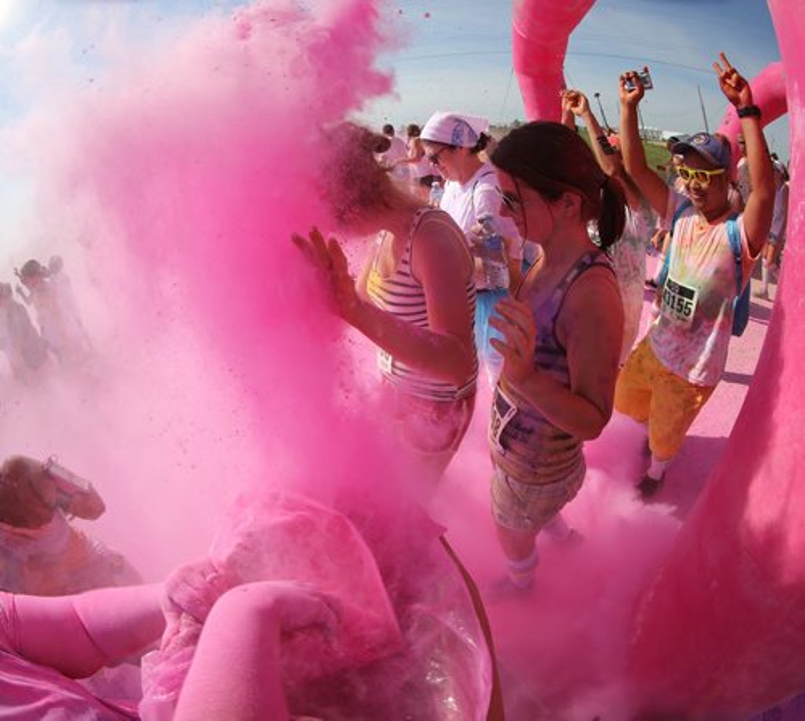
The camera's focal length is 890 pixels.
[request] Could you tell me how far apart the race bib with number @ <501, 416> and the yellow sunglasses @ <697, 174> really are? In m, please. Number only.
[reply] 1.028
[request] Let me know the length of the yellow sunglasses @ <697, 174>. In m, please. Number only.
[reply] 0.131
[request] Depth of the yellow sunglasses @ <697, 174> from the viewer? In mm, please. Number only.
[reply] 2664
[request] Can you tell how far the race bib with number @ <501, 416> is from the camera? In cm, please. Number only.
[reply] 225.0
